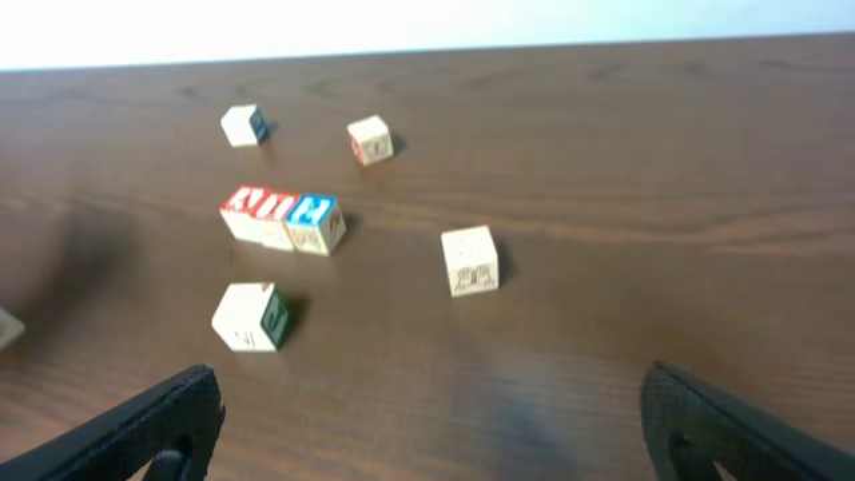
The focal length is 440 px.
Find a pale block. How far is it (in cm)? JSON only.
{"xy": [369, 131], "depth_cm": 38.2}
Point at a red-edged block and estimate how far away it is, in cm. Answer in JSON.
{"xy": [271, 209], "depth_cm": 31.7}
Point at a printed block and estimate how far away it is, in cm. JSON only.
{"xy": [315, 219], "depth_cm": 30.2}
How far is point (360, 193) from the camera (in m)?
0.370
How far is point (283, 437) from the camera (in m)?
0.226
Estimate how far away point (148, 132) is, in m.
0.509
